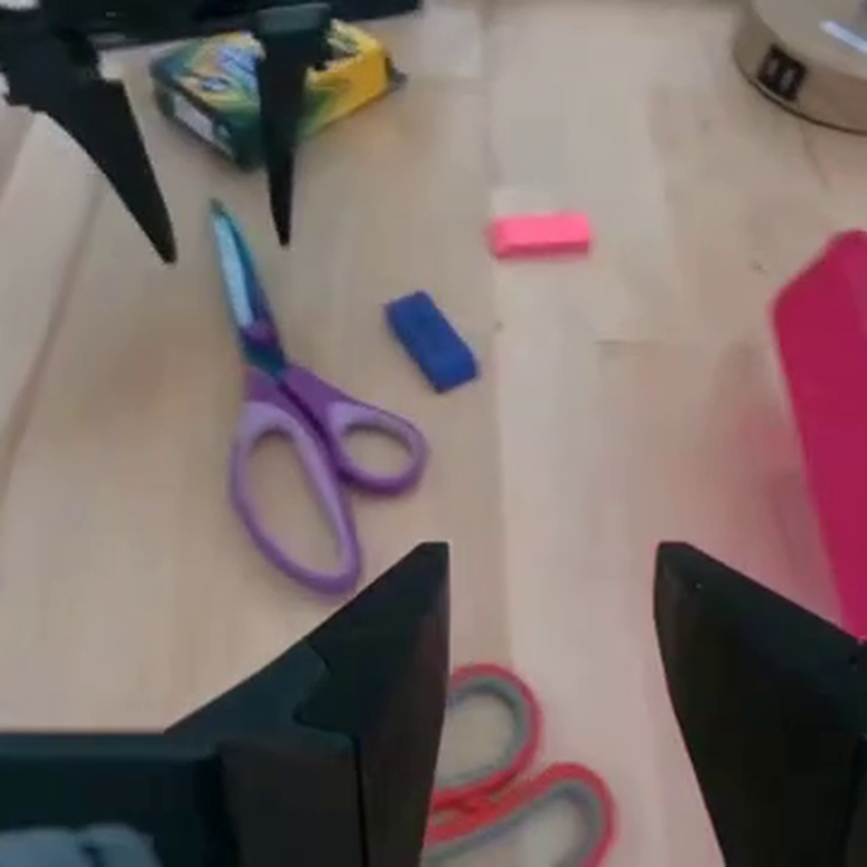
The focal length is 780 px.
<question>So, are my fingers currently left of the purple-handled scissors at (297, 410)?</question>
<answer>No.</answer>
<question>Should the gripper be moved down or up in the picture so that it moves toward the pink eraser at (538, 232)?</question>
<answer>Up.</answer>
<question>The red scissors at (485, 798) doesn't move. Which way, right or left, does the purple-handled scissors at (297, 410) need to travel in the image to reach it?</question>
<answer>Right.</answer>
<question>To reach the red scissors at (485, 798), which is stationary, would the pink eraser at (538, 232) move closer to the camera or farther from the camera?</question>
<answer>Closer.</answer>
